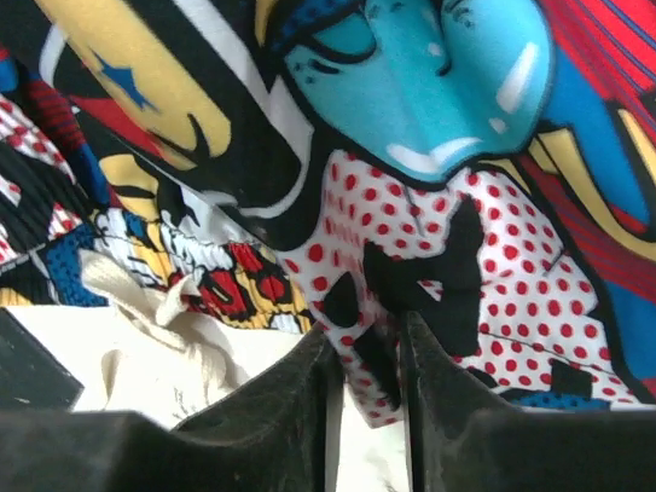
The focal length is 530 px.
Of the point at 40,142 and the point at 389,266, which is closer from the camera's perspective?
the point at 389,266

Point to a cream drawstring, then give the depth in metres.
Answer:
[151, 337], 0.203 metres

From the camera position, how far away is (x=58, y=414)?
37mm

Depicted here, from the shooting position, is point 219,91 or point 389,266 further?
point 389,266

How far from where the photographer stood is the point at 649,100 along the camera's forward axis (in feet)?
0.32

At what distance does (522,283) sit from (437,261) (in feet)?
0.07

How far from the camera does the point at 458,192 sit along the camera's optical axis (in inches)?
4.73

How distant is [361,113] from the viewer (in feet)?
0.36

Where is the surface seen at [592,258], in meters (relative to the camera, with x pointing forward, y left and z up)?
(0.116, -0.062, -0.003)

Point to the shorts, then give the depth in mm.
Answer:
(556, 204), 114 mm

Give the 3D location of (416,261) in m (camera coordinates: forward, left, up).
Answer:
(0.129, -0.022, -0.004)

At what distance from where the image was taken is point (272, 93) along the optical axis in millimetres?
93

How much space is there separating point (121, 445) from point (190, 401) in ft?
0.58

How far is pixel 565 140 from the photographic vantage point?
0.10m

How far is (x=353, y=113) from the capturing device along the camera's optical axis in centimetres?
10.8

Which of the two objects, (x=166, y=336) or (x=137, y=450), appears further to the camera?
(x=166, y=336)

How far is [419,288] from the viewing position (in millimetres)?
132

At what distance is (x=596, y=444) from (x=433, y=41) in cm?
9.1

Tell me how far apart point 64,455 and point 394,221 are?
0.316 feet
